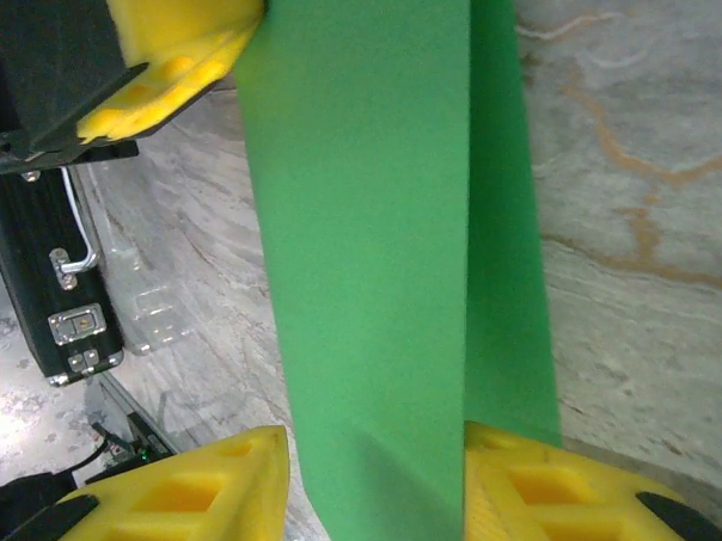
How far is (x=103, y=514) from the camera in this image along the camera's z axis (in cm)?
6.0

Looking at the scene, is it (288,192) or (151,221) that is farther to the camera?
(151,221)

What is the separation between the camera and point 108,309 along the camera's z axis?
423 millimetres

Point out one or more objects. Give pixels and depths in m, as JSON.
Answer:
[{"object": "case", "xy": [49, 280], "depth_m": 0.395}, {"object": "paper", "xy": [360, 220], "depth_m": 0.113}]

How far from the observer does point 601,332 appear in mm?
81

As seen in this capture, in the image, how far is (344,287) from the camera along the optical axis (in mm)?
125

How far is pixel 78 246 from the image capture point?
0.40 metres

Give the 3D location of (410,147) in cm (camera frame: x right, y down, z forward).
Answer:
(1.0, -2.5, 9.4)

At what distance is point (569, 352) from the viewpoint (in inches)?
3.44

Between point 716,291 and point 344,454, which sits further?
point 344,454

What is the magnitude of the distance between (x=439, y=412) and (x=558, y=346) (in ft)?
0.10

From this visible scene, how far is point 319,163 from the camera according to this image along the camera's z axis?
0.12 meters

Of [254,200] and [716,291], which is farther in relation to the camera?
[254,200]

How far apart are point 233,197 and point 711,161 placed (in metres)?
0.15

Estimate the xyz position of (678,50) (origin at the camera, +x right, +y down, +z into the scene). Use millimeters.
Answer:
(42, -29, 61)

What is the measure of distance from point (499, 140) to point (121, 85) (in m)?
0.09

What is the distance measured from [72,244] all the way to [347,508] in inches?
14.06

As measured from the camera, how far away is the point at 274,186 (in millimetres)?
144
